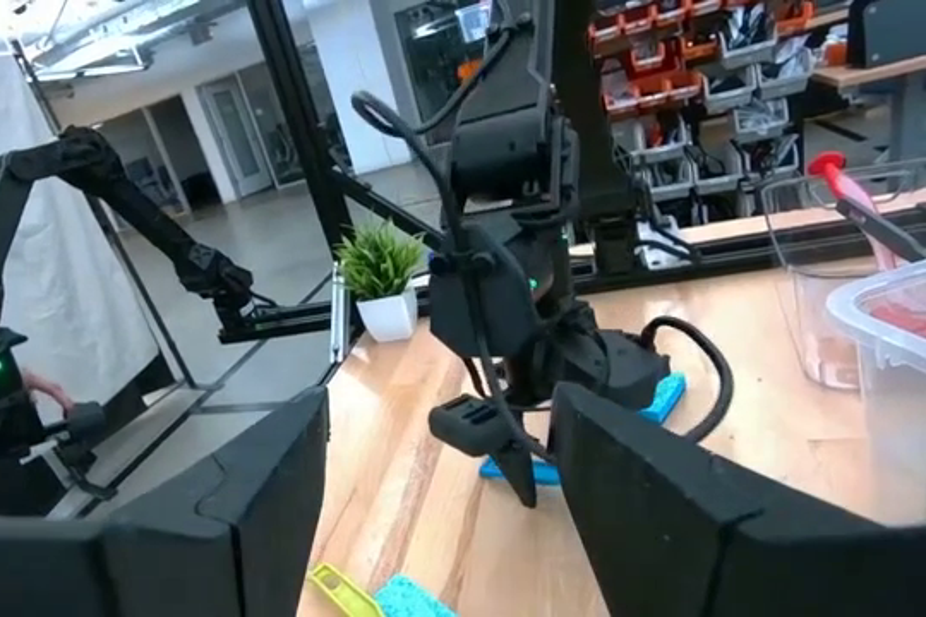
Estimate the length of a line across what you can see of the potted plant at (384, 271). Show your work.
Physical size ≈ 15.1 cm
Opposite edges: (375, 227), (398, 338)
Size in the image = √((398 - 375)² + (338 - 227)²) = 113 px
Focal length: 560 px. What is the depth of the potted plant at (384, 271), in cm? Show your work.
Distance = focal length · physical size / size in the image = 560 · 15.1 / 113 = 74.8 cm
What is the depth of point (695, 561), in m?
0.063
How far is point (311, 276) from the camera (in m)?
3.925
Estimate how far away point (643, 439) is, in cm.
7.9
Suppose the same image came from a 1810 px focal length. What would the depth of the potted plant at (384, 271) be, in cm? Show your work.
Distance = focal length · physical size / size in the image = 1810 · 15.1 / 113 = 241.9 cm
